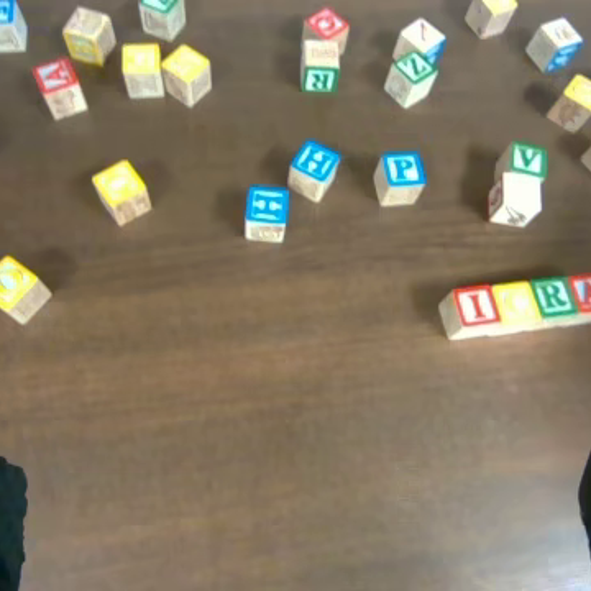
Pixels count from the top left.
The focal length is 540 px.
### Would a 20 cm advance of the TCP along its approach vector fall short of the yellow cube at (119, 183)?
yes

### How far must you still advance to be level with the red-lettered cube at (470, 312)? I need it in centimeters. Reply in plain English.
The approach-axis offset between the TCP and the red-lettered cube at (470, 312) is 26.6 cm.

### Is the red-lettered cube at (470, 312) right of the gripper or left of it? Reply in plain English.
To center on the red-lettered cube at (470, 312), the arm must translate right.

### Where does the yellow cube at (119, 183) sit laterally compared with the fingertips? I need it in centimeters. Reply in plain English.
The lateral move that lines the hand up with the yellow cube at (119, 183) is 12.4 cm left.

